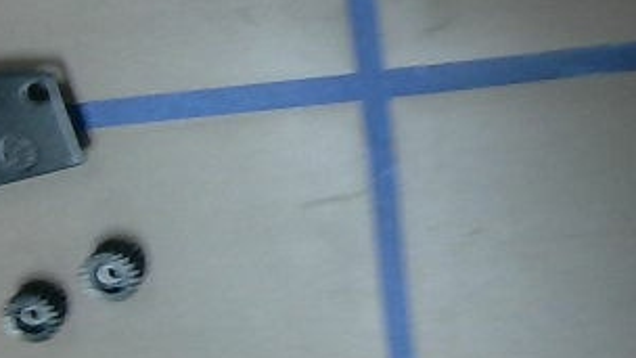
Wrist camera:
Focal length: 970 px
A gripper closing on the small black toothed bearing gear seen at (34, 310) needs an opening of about 22 millimeters.
